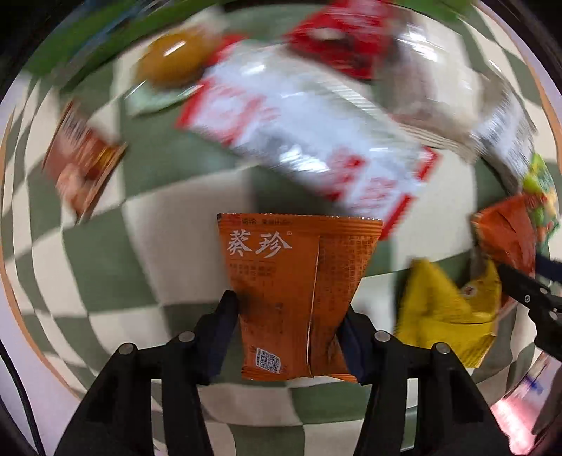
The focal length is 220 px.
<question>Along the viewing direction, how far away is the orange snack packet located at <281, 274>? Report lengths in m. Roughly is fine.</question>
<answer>0.09</answer>
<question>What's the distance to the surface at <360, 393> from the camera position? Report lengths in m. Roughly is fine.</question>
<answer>0.13</answer>
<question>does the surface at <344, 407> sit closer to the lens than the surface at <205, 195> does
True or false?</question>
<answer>False</answer>
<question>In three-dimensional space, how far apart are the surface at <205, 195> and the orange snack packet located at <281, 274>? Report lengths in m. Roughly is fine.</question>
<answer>0.06</answer>
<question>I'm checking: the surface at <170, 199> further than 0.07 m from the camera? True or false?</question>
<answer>True</answer>
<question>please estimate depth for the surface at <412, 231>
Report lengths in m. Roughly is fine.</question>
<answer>0.11</answer>
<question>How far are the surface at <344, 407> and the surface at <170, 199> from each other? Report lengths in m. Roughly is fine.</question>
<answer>0.20</answer>
